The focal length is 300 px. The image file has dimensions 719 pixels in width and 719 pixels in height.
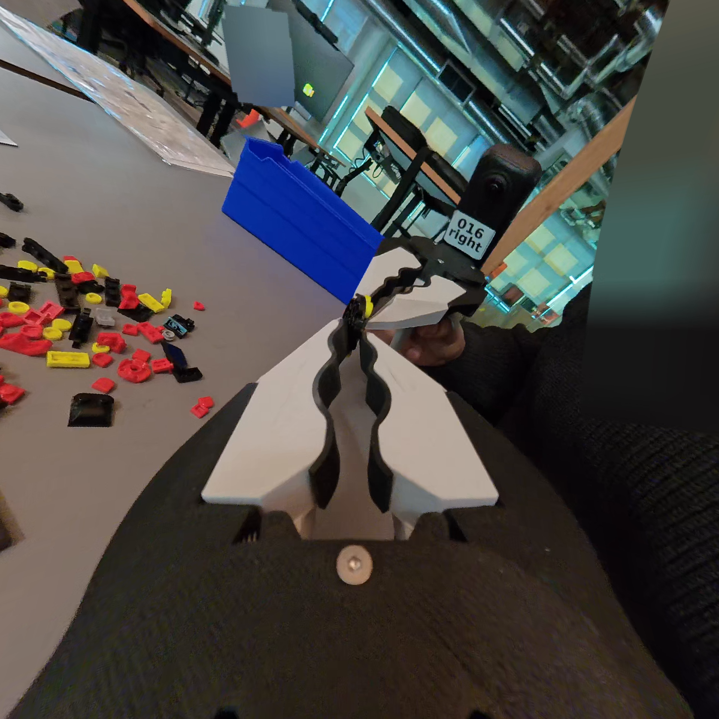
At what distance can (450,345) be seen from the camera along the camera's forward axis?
0.305m

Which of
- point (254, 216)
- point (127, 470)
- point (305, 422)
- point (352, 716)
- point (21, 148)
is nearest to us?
point (352, 716)

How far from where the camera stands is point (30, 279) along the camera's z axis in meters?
0.179

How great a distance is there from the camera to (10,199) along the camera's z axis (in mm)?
204

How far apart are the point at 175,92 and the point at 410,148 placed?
3.895 meters

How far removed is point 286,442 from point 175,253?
0.298m

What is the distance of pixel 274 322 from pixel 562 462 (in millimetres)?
288

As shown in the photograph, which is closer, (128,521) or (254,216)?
(128,521)

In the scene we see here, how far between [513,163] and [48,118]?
0.451 meters

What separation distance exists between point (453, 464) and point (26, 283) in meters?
0.253

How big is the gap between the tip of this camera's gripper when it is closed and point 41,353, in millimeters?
165

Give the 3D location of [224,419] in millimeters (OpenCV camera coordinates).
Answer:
(-37, 17, 83)

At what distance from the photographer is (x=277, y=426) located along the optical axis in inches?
3.19

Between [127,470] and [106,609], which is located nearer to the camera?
[106,609]

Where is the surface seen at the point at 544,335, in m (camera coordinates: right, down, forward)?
(0.252, -0.032, 0.411)

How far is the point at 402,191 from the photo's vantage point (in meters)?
1.552

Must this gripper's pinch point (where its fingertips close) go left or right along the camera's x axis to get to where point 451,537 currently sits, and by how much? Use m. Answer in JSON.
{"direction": "right", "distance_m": 0.019}

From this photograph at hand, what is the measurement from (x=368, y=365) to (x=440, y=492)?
66 mm

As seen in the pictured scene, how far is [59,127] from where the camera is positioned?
1.018ft

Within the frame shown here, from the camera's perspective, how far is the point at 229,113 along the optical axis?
258.3 cm

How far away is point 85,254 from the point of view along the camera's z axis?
222 millimetres

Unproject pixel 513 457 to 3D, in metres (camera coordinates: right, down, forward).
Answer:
(0.038, 0.024, 0.074)

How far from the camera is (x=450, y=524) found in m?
0.061

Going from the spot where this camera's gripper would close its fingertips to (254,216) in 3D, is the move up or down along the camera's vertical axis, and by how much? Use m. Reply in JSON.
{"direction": "up", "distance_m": 0.192}

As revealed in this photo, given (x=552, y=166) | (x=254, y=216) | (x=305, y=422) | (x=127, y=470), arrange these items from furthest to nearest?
(x=552, y=166)
(x=254, y=216)
(x=127, y=470)
(x=305, y=422)

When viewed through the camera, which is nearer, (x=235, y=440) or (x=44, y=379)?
(x=235, y=440)

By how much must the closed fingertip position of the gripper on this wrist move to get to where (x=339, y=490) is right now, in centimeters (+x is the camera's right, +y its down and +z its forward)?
(-1.5, 11.3, 7.5)
